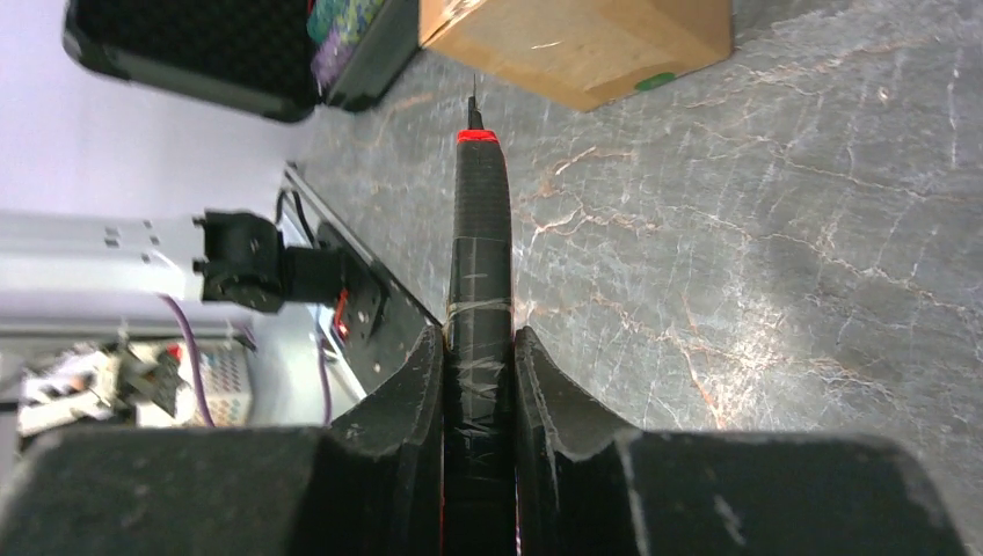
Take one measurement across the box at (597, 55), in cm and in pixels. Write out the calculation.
Actual span ≈ 13.5 cm
Edges: (448, 55), (728, 55)
Span in pixels = 728 − 448 = 280 px
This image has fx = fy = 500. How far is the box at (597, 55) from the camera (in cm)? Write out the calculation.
Distance = focal length × actual span ÷ span in pixels = 500 × 13.5 ÷ 280 = 24.1 cm
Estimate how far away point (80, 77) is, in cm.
59.5
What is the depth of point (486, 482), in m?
0.11
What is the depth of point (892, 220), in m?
0.19
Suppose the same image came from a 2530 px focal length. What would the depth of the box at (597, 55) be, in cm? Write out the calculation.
Distance = focal length × actual span ÷ span in pixels = 2530 × 13.5 ÷ 280 = 122.0 cm
